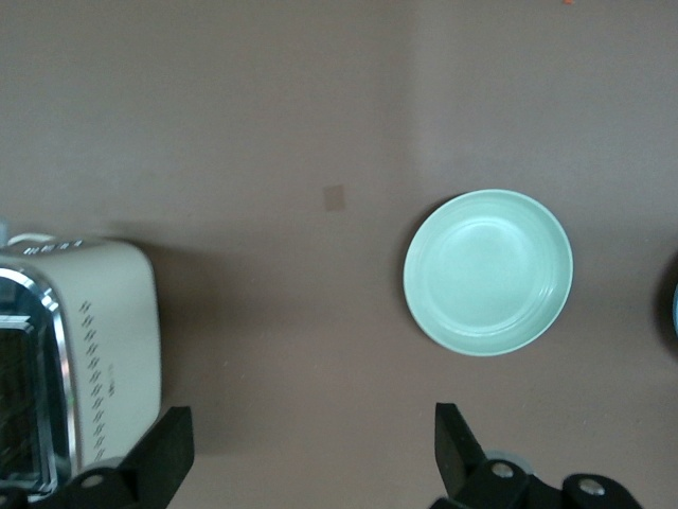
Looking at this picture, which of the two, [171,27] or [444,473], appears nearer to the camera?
[444,473]

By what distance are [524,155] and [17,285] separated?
51.9 centimetres

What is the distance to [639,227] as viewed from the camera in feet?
1.613

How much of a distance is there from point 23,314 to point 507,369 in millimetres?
516

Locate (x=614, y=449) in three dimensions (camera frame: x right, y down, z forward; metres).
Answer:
(0.359, 0.250, 0.536)

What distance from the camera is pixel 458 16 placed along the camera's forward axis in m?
0.459

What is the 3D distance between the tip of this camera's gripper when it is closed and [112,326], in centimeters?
31.8

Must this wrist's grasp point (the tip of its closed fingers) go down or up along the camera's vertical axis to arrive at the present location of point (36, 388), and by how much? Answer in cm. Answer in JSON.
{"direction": "down", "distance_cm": 4.6}

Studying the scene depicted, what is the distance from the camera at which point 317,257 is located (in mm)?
503

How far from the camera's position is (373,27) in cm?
46.2

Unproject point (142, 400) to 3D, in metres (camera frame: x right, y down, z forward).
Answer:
(-0.225, 0.159, 0.458)

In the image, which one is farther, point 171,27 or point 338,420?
point 338,420

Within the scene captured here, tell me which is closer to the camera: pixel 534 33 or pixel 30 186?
pixel 534 33

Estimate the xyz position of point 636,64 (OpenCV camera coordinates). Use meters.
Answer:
(0.335, -0.222, 0.464)

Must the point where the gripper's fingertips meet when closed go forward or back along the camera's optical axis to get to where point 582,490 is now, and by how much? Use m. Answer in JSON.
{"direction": "back", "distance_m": 0.070}

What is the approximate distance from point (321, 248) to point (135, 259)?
0.700 feet

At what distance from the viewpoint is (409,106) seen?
47.4cm

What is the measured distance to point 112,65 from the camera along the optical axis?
1.548 ft

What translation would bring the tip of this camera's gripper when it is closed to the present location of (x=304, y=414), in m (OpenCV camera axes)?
(-0.039, 0.140, 0.370)

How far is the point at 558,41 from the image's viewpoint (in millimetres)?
462

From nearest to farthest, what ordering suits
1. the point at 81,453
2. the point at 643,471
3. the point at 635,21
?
the point at 81,453 < the point at 635,21 < the point at 643,471

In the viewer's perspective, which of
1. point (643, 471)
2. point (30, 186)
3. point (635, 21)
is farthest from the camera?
point (643, 471)

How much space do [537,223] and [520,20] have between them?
0.752 feet

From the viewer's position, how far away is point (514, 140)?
0.478 metres

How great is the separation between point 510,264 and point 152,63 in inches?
19.05

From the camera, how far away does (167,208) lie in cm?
49.6

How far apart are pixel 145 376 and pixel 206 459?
164mm
